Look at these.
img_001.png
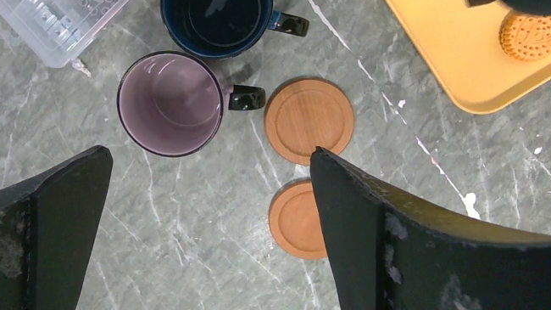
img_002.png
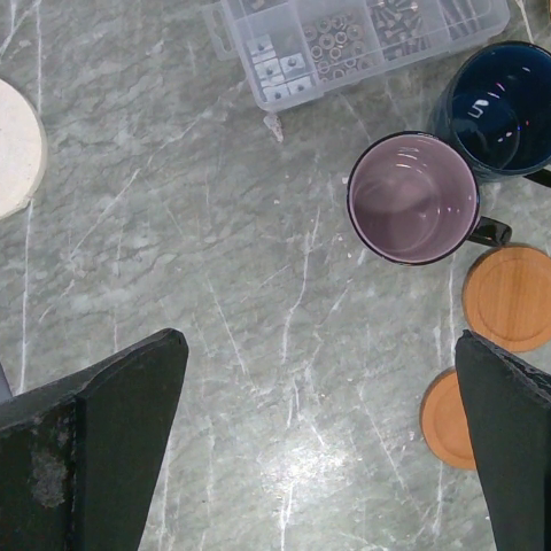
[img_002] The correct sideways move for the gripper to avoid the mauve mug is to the left.
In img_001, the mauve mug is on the left.
